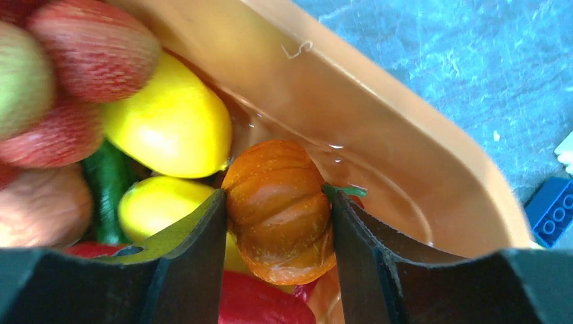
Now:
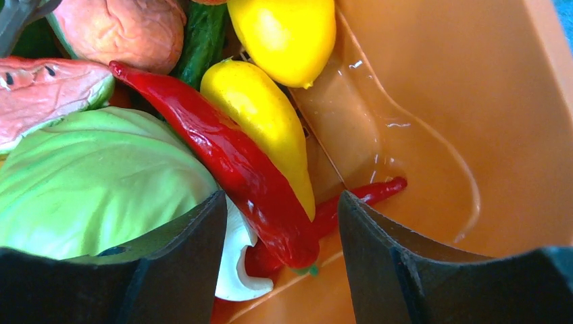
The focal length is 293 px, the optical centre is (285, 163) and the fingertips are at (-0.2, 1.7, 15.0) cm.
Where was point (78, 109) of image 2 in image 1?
out of view
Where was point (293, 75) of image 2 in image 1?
[205, 167]
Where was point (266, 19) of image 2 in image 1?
[148, 135]
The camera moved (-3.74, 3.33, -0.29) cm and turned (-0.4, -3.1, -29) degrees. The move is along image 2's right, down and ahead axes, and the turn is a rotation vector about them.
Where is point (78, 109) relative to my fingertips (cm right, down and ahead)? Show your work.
Same point in image 1: out of view, so can't triangulate
Depth: about 15.0 cm
Right of the camera = (x - centre x) * depth / focal length = (78 - 285) * 15.0 / 293 = -10.6 cm
Down from the camera = (y - centre y) * depth / focal length = (109 - 163) * 15.0 / 293 = -2.8 cm
From the fingertips = (right, down, depth) - fingertips = (-10.6, -2.8, 15.0) - (-0.2, 1.7, 15.0) = (-10.4, -4.5, 0.0) cm
Between the fingers? no
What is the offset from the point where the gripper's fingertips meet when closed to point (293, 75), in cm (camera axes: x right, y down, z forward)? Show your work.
Same point in image 1: (205, 167)
Lens distortion: small
With the camera's turn undone = (205, 167) rotated by (0.4, 3.1, 29) degrees = (230, 130)
Shift in x = 230 - 293 = -63 px
Pixels from centre = 230 - 285 = -55 px
Depth = (focal length * move right - pixels from centre * move ahead) / shift = (293 * (-3.74) - (-55) * (-0.29)) / (-63) = (-1095.82 - 15.95) / (-63) = -1111.77 / (-63) = 17.6 cm
Right of the camera = (x - centre x) * depth / focal length = (293 - 285) * 17.6 / 293 = 0.5 cm
Down from the camera = (y - centre y) * depth / focal length = (75 - 163) * 17.6 / 293 = -5.3 cm
From the fingertips = (right, down, depth) - fingertips = (0.5, -5.3, 17.6) - (-0.2, 1.7, 15.0) = (0.7, -7.0, 2.6) cm
Between the fingers? no
